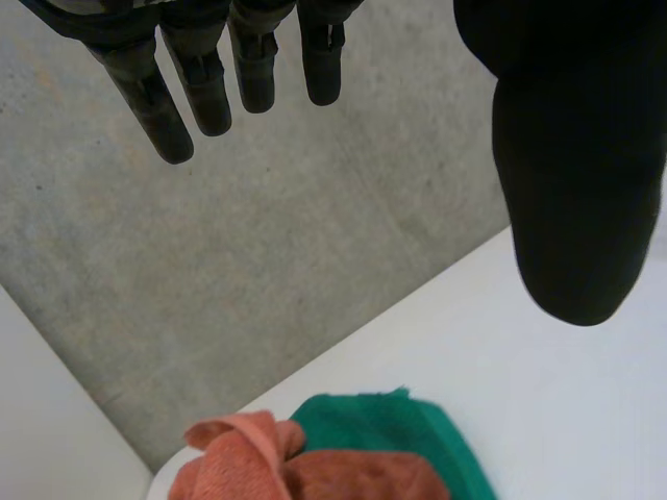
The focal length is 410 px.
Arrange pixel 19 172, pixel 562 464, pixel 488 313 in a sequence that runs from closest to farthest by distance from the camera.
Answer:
pixel 562 464 < pixel 488 313 < pixel 19 172

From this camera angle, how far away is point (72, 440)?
1.776 feet

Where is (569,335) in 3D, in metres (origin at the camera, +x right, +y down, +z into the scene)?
(0.230, 0.081, 0.398)

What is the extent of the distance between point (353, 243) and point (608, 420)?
18.68 inches

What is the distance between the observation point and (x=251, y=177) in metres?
0.672

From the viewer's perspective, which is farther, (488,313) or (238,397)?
(238,397)

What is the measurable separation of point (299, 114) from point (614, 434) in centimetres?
59.1

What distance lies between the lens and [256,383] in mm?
703

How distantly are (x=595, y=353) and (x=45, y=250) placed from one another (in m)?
0.725

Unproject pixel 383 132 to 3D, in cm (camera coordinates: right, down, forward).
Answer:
(8.4, -21.0, 71.1)

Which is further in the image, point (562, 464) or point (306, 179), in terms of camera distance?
point (306, 179)

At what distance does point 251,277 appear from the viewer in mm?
686

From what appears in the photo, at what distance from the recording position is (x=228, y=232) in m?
0.672

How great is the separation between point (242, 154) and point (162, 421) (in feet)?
1.513

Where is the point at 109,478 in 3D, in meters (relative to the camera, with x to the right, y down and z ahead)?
(-0.310, 0.311, 0.559)

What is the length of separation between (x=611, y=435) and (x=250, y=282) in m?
0.529

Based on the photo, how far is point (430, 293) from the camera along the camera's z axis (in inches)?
27.39

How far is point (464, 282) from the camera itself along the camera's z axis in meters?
0.653

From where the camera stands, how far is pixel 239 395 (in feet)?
2.290

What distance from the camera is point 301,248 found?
2.293ft

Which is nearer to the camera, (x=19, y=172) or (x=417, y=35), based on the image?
(x=19, y=172)

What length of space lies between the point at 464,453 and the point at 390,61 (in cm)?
62.2

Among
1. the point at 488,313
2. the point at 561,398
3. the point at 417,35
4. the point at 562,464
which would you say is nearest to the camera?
the point at 562,464
